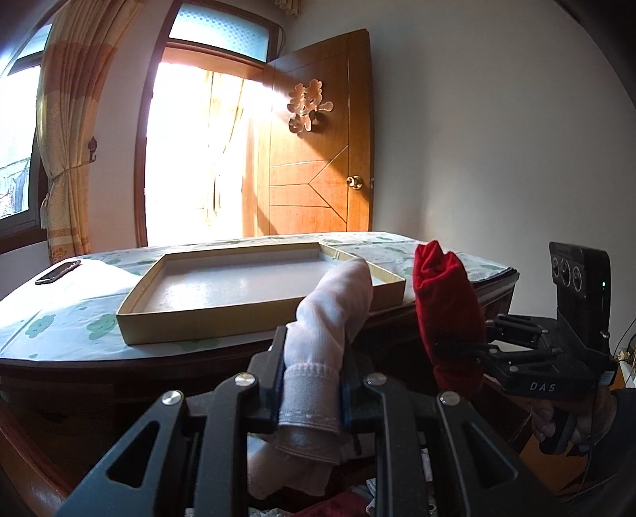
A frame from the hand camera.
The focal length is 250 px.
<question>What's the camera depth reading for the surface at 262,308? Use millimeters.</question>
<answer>Roughly 211 mm</answer>
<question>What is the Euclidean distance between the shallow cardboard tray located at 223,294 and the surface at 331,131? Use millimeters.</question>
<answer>Roughly 1129 mm</answer>
